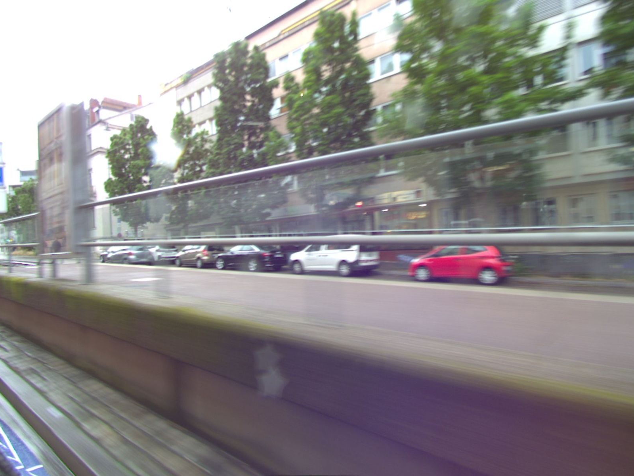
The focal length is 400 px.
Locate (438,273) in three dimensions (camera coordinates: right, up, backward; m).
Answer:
(4.37, -1.24, -14.27)

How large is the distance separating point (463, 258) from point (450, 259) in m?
0.45

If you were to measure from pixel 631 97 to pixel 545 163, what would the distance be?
16.1 m

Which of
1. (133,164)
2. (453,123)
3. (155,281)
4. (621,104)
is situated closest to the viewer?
(621,104)

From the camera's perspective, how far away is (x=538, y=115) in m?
1.41

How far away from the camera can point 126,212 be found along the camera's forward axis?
34.7 meters

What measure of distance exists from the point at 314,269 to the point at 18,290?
13.2 metres

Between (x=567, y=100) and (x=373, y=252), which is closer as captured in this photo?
(x=567, y=100)

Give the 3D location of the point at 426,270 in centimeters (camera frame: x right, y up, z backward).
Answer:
(404, -118, -1464)

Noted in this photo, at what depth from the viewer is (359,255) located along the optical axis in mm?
16604

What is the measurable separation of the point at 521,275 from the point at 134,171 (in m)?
31.7

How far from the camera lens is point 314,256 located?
58.7 feet

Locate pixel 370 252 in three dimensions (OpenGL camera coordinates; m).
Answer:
(2.31, -0.61, -17.14)

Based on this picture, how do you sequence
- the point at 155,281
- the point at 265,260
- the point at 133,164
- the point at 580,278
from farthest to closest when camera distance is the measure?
the point at 133,164 > the point at 265,260 > the point at 580,278 > the point at 155,281

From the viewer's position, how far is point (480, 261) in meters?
13.3

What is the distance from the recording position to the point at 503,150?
14193 mm

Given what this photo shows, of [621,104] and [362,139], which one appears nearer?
[621,104]

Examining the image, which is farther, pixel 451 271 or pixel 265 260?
pixel 265 260

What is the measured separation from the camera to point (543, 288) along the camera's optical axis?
330cm

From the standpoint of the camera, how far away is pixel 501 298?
30.1 ft

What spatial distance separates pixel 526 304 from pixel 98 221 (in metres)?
44.5

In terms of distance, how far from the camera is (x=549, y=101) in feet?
4.69

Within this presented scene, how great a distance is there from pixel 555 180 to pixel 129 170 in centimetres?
3170
